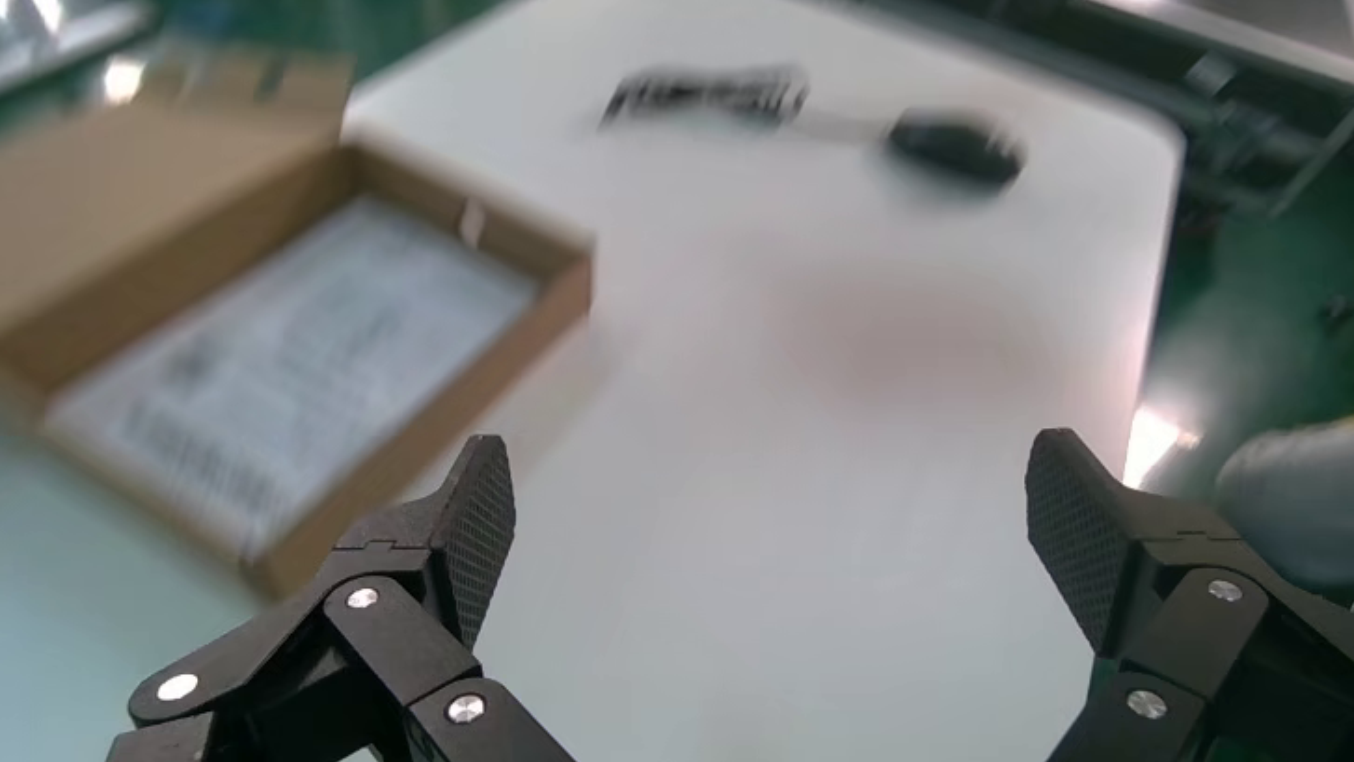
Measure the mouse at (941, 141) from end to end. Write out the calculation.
Actual size ≈ 10.3 cm
Endpoints: (893, 128), (1022, 163)
Size in pixels = √((1022 - 893)² + (163 - 128)²) = 134 px
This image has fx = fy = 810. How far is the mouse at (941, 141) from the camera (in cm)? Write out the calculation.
Depth = focal length × actual size / size in pixels = 810 × 10.3 / 134 = 62.3 cm
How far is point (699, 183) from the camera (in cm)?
59.2
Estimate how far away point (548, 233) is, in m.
0.467
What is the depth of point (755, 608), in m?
0.381
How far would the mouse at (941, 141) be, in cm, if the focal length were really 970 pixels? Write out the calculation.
Depth = focal length × actual size / size in pixels = 970 × 10.3 / 134 = 74.6 cm
